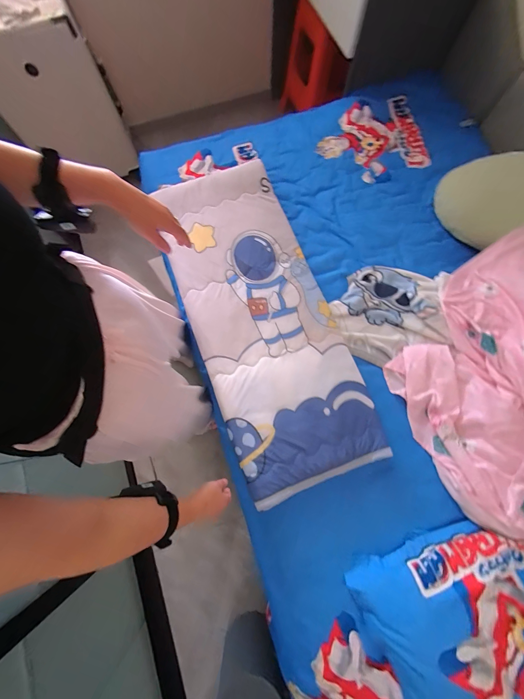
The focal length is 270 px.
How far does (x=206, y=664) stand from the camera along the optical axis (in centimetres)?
91.0

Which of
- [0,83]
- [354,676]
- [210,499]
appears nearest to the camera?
[210,499]

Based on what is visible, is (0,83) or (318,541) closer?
(318,541)

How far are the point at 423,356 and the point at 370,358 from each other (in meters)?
0.13

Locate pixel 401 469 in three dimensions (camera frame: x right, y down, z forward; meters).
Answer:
(0.355, 0.306, 0.693)

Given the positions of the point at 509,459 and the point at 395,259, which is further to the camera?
the point at 395,259

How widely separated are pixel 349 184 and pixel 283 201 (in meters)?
0.22

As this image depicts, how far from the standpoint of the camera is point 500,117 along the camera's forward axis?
0.80 meters

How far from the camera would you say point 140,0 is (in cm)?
106.9

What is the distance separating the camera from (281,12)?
0.92 meters

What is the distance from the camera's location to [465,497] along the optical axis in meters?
0.62

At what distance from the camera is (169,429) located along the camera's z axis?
495 mm

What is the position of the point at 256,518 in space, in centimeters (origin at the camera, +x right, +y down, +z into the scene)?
(-1.6, 45.6, 73.3)

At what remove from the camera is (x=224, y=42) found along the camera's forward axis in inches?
42.53

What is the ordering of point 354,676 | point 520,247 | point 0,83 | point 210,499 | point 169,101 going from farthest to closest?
point 169,101 > point 0,83 > point 520,247 > point 354,676 > point 210,499

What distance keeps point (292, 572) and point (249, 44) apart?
1767mm

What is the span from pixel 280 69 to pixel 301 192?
709mm

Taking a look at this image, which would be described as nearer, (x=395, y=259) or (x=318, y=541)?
(x=318, y=541)

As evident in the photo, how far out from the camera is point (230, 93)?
1250mm

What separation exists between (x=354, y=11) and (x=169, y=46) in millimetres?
897

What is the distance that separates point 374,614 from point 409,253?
911mm

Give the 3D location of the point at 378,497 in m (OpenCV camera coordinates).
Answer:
(0.298, 0.377, 0.693)

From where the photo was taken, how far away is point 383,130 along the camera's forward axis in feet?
2.82
